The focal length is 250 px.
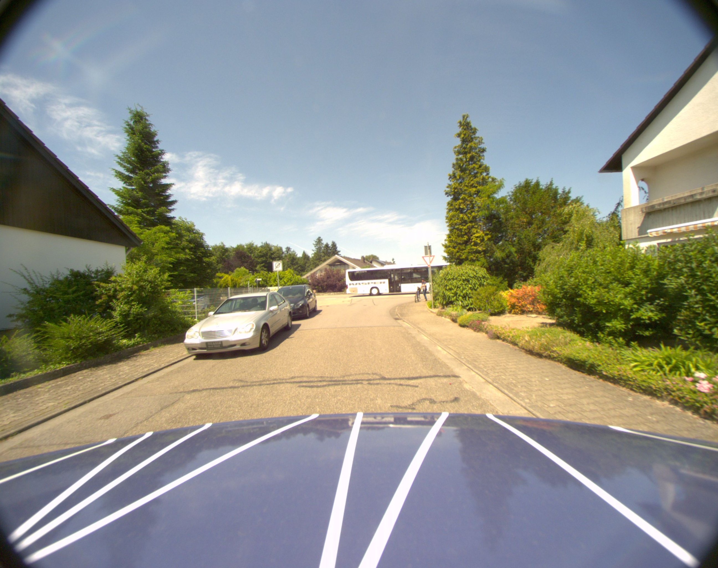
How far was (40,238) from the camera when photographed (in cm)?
690

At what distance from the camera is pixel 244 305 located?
338 inches

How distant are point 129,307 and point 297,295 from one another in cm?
828

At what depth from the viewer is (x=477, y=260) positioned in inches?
638

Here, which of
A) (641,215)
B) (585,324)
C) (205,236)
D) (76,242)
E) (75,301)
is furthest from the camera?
(205,236)

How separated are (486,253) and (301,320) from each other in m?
12.1

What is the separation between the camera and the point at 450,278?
417 inches

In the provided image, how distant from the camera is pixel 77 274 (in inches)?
309

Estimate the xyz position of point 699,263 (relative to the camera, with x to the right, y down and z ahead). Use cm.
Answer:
(476, -32, 354)

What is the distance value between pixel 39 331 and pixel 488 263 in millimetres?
18756

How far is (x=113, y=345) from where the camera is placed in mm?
5841

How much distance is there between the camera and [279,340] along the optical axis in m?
7.90

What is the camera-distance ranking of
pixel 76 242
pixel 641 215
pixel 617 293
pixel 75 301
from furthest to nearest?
pixel 641 215 > pixel 76 242 > pixel 75 301 > pixel 617 293

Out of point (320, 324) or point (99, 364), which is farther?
point (320, 324)

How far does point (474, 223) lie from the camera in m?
16.7

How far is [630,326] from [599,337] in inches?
18.2

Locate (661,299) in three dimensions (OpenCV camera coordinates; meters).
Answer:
(4.91, 0.21, 4.12)

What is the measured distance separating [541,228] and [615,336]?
12839 mm

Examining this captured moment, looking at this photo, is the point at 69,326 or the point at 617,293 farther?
the point at 69,326

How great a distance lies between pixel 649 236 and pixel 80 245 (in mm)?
19248

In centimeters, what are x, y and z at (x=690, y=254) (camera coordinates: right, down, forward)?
(471, -46, 359)

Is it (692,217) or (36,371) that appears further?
(692,217)

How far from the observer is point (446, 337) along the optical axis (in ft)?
23.7
